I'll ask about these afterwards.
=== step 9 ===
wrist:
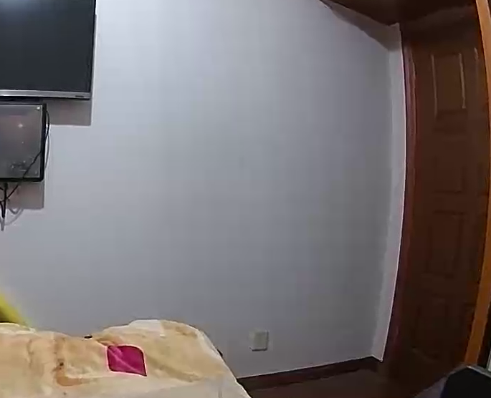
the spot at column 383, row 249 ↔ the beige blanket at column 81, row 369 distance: 2.0 meters.
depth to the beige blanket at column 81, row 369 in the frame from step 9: 0.8 meters.
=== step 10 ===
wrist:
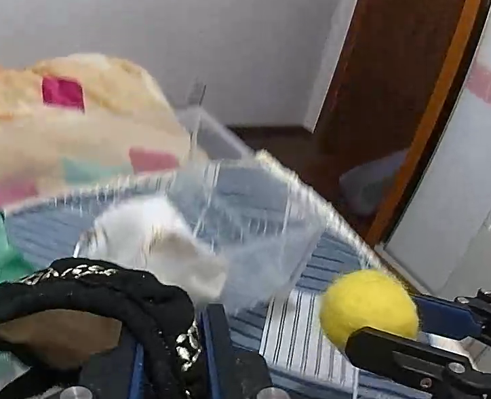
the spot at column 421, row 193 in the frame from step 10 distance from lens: 1.4 meters.
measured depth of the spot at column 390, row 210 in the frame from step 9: 2.4 meters.
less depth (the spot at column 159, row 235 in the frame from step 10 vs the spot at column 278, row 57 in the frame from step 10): The spot at column 159, row 235 in the frame from step 10.
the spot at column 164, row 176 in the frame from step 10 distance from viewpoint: 0.4 meters.
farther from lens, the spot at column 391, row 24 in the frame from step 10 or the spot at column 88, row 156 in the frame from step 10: The spot at column 391, row 24 in the frame from step 10.
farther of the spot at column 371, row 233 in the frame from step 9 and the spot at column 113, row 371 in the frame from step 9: The spot at column 371, row 233 in the frame from step 9.
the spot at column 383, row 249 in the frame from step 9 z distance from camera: 2.4 meters.
